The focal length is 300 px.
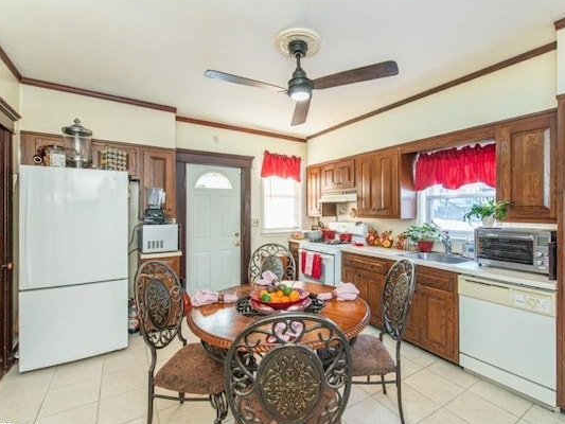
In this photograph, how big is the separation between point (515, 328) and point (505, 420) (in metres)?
0.62

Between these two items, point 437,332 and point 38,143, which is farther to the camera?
point 38,143

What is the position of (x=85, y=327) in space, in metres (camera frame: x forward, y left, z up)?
(2.78, 1.78, -1.04)

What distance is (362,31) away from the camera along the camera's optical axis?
2099 mm

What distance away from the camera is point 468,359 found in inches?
95.0

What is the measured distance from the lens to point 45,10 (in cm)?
200

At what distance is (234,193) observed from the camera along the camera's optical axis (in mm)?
4577

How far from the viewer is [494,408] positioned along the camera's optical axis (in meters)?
2.02

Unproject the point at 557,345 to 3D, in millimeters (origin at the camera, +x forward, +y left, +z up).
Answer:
(1929, -1857, -899)

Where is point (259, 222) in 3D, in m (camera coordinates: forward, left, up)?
(4.77, 0.36, -0.16)

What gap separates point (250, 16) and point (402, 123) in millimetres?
2217

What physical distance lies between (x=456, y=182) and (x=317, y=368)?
8.91 ft

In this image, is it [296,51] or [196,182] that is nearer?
[296,51]

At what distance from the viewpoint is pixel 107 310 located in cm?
288

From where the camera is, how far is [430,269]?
2.69 meters

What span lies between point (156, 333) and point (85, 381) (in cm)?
111

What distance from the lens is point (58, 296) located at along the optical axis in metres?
2.68

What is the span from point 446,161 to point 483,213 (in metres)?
0.86

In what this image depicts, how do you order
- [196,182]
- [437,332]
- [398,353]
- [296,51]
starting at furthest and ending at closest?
[196,182] → [437,332] → [296,51] → [398,353]

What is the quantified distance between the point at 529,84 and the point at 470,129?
54 centimetres

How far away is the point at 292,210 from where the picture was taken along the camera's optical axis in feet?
16.9

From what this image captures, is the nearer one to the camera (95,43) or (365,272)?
(95,43)

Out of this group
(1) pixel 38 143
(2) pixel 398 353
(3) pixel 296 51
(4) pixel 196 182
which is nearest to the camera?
(2) pixel 398 353
